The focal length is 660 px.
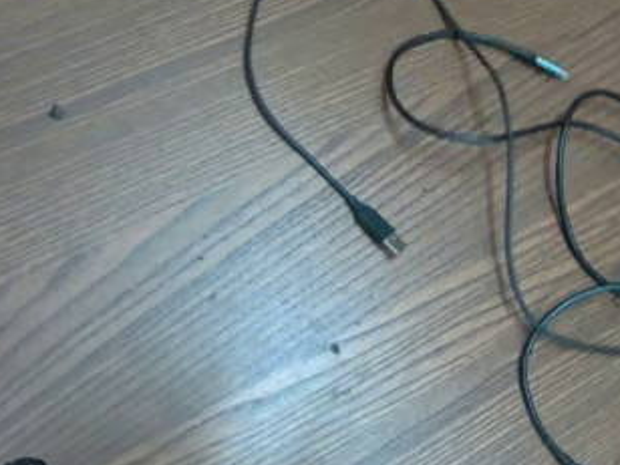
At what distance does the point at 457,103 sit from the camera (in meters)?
0.472

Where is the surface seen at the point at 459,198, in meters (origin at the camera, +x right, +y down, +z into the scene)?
(0.105, -0.024, 0.451)

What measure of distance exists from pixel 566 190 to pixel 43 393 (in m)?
0.368

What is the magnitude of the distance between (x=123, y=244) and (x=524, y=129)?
0.950 feet

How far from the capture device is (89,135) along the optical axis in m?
0.430

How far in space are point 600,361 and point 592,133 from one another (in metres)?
0.173

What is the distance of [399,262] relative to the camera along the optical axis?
0.432 metres

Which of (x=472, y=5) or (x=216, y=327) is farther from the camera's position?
(x=472, y=5)

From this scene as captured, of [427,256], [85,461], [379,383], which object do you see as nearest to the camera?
[85,461]

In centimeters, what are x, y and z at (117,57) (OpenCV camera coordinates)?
(-12.3, -11.3, 44.8)

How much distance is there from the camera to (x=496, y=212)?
17.78 inches

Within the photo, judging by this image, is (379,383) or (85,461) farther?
(379,383)

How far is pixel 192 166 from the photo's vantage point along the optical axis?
0.433 metres

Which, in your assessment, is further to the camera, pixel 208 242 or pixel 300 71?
pixel 300 71

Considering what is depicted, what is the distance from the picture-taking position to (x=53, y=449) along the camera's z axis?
0.375 meters

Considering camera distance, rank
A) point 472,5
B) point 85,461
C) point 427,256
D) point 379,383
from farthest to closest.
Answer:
point 472,5, point 427,256, point 379,383, point 85,461

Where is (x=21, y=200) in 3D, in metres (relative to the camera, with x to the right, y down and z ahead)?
(-0.171, -0.018, 0.413)

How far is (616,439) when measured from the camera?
416mm

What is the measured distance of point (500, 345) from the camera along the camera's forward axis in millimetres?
425

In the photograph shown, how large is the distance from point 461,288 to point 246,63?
21.1cm

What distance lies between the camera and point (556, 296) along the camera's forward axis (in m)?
0.439

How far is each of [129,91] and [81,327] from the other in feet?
0.505
